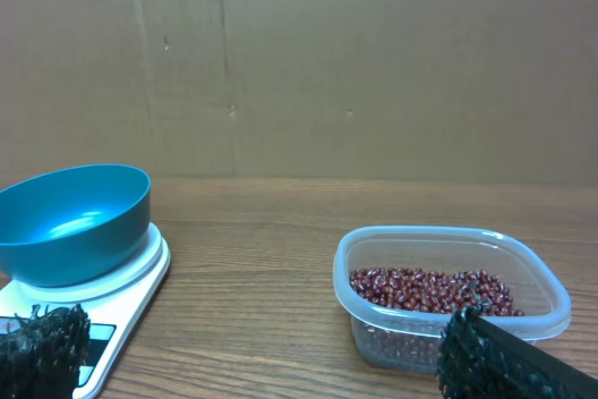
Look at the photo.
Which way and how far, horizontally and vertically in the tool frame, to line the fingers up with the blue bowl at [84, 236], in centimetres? Left 15.6 centimetres, then down 8.9 centimetres.
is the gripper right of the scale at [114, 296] Yes.
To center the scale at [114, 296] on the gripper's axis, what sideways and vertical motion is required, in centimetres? Left 14.7 centimetres, then down 16.0 centimetres.
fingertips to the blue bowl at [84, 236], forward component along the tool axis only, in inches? 7.5 inches.
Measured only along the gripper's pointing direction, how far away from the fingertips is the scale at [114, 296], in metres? 0.201 metres.
